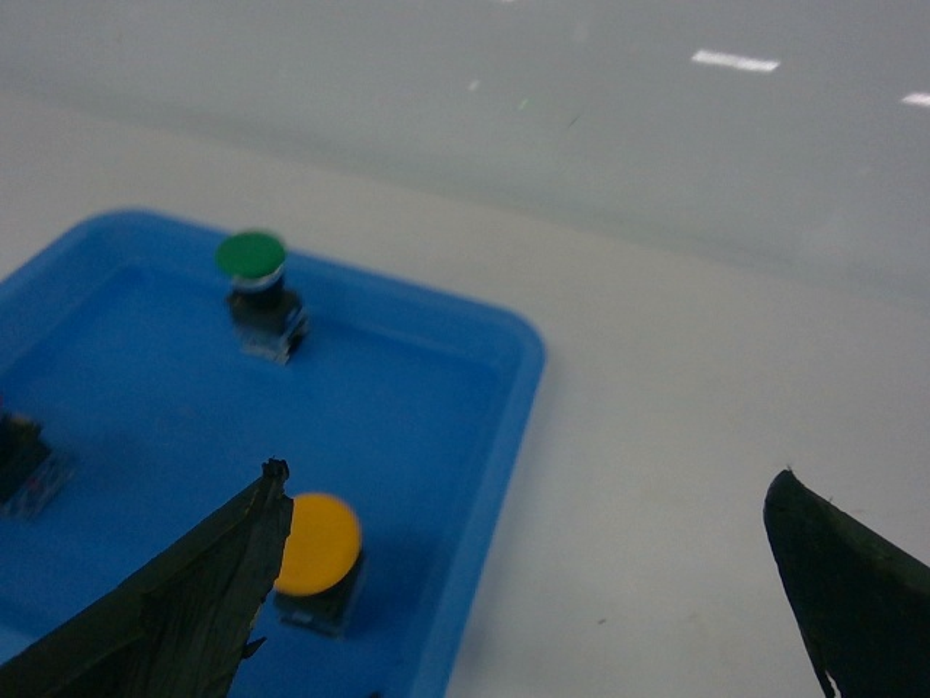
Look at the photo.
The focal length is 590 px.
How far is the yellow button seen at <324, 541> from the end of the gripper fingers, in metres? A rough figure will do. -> 0.14 metres
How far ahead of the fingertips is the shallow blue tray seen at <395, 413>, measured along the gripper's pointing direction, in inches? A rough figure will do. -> 8 inches
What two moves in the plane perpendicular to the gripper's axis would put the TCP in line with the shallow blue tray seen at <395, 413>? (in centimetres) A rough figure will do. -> 6 centimetres to the left; 13 centimetres down
